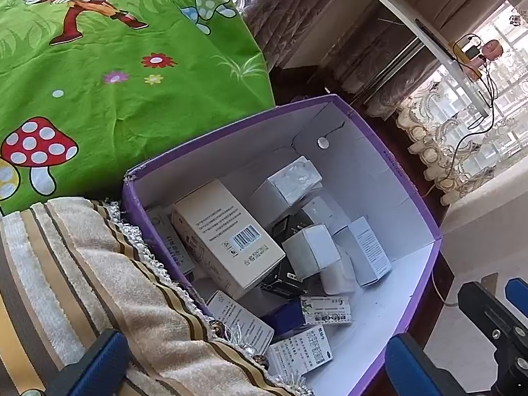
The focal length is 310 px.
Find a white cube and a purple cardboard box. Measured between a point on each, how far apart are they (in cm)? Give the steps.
White cube: pixel (312, 247), depth ≈ 29.3 cm
Purple cardboard box: pixel (362, 157), depth ≈ 39.3 cm
Offset in the image plane ≈ 15.2 cm
Depth offset = 39.3 - 29.3 = 10.0 cm
Straight-line distance = sqrt(offset in the image plane^2 + depth offset^2) = sqrt(15.2^2 + 10.0^2) = 18.2 cm
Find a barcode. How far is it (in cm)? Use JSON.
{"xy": [246, 237], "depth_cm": 26.5}
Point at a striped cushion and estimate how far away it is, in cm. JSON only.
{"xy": [60, 298], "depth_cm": 10.1}
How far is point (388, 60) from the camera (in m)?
1.221
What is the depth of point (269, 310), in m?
0.326
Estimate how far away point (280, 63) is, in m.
1.182
